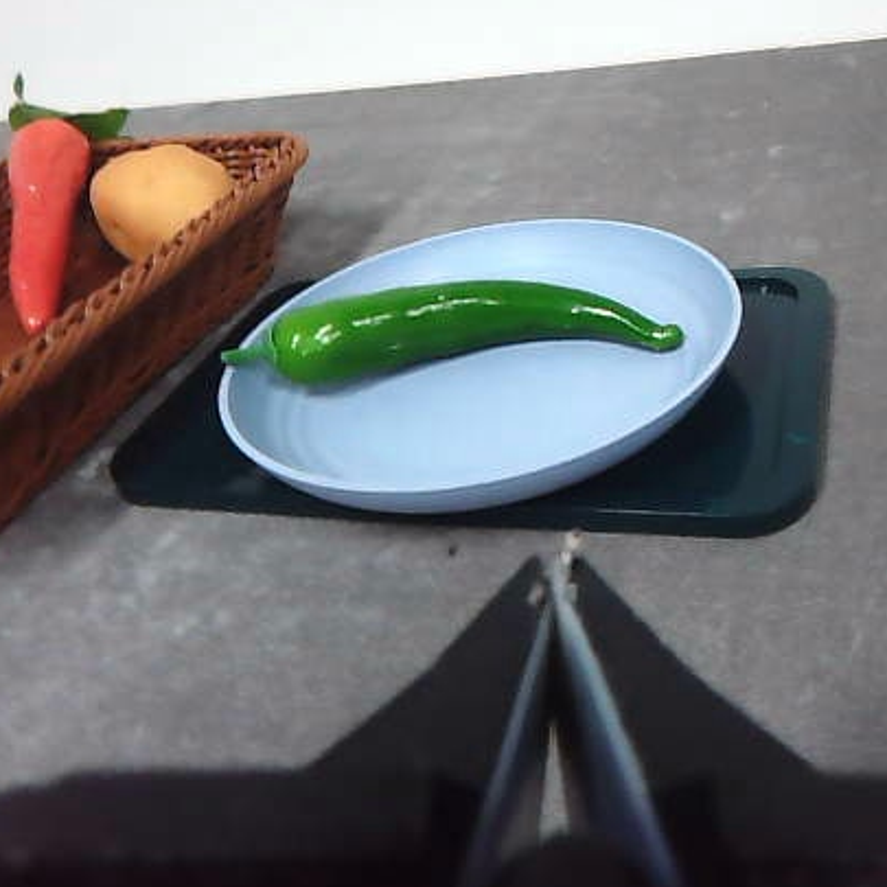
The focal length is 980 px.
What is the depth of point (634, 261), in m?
0.431
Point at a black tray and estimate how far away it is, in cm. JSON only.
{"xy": [734, 471], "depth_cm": 32.1}
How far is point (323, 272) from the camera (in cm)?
51.1
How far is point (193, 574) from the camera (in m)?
0.332
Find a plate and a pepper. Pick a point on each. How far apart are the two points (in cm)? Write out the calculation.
Plate: at (500, 425), depth ≈ 36.4 cm
Pepper: at (353, 338), depth ≈ 38.4 cm
Gap in the image plane ≈ 6.7 cm
Depth gap = 38.4 - 36.4 = 2.0 cm
Distance = √(gap in the image plane² + depth gap²) = √(6.7² + 2.0²) = 7.0 cm
